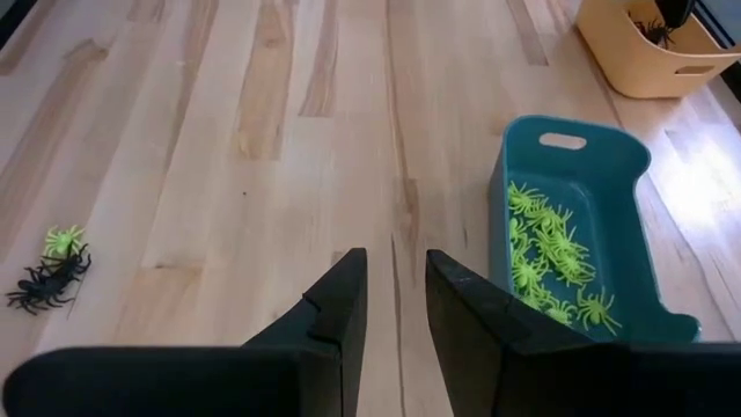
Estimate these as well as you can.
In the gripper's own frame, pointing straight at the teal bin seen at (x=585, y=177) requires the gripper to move down.
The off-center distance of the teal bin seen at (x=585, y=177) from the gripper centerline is 159 mm to the right.
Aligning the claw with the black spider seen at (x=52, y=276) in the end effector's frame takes 218 mm to the left and 73 mm down.
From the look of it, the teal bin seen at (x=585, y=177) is 294 mm from the camera.
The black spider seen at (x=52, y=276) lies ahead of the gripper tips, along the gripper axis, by 118 mm.
